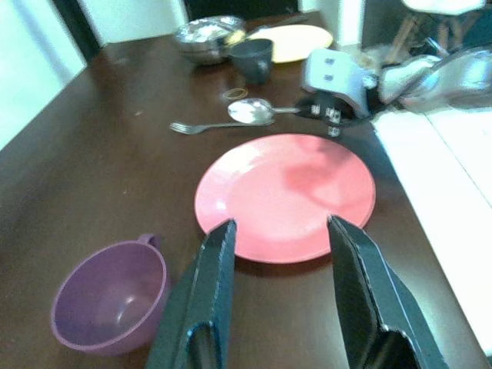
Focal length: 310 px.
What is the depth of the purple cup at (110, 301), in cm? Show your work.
Physical size ~ 9.5 cm
Edge pixels: (93, 253), (128, 352)
Size in pixels = sqrt((128 - 93)**2 + (352 - 253)**2) = 105 px
Depth = focal length * physical size / size in pixels = 310 * 9.5 / 105 = 28.0 cm
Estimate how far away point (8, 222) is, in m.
0.451
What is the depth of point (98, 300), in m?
0.290
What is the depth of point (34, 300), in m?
0.342
